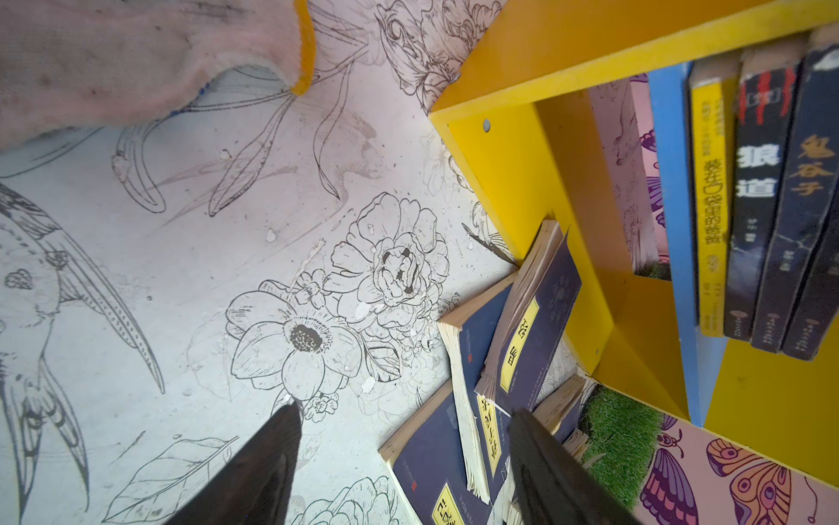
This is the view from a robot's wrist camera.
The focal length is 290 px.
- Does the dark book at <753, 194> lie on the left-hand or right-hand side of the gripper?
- Right for the dark book at <753, 194>.
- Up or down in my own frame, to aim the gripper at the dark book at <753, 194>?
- In the end effector's frame, the vertical direction toward the dark book at <753, 194> is up.
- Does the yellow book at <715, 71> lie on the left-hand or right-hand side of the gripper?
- Right for the yellow book at <715, 71>.
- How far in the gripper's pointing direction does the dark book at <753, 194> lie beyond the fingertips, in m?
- Estimated 0.07 meters.
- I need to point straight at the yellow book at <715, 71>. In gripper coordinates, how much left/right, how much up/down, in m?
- Move the gripper 0.12 meters to the right and 0.10 meters up.
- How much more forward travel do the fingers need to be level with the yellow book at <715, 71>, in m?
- Looks like 0.07 meters.
